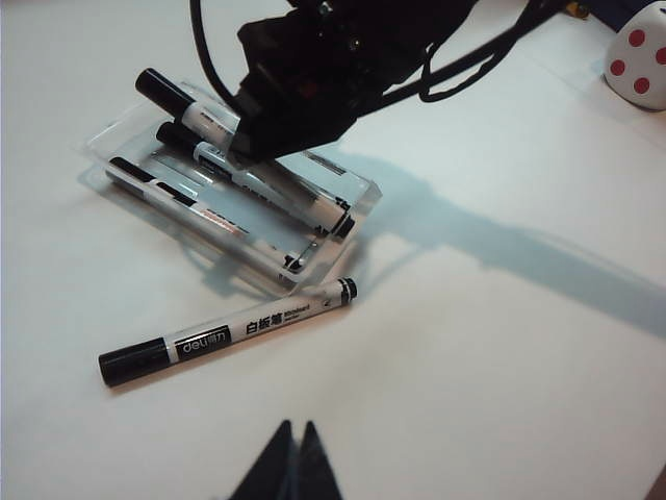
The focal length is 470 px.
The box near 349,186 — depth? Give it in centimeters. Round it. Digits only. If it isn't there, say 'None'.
33
